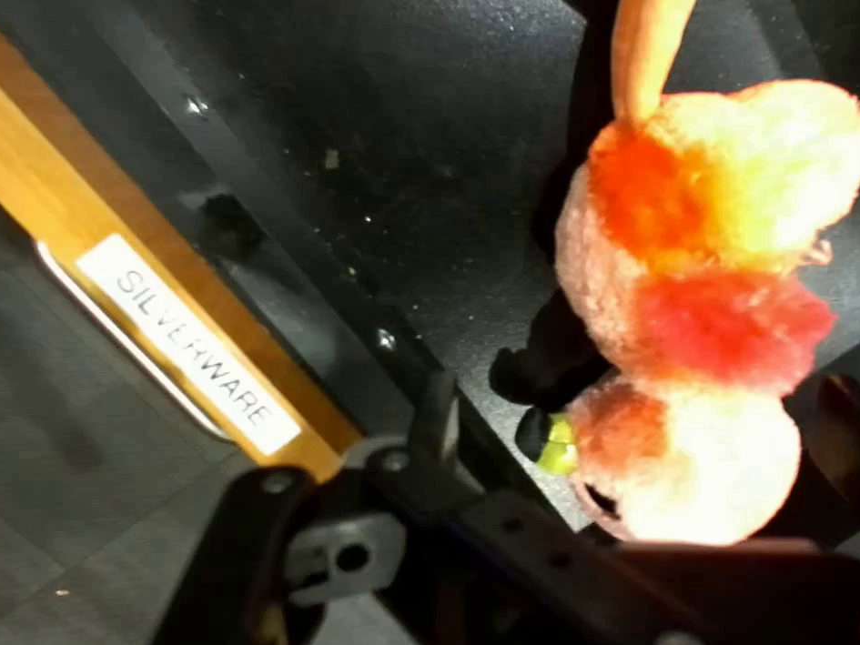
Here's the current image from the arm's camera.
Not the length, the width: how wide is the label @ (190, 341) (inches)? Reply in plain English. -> Edge to edge, the label @ (190, 341) spans 0.5 in.
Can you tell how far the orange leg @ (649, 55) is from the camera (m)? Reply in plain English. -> The orange leg @ (649, 55) has a depth from the camera of 0.199 m.
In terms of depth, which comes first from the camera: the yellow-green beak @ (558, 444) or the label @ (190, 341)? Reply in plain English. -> For the yellow-green beak @ (558, 444) versus the label @ (190, 341), closer to the camera is the label.
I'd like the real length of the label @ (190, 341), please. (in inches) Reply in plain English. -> The physical length of the label @ (190, 341) comes to roughly 2.8 in.
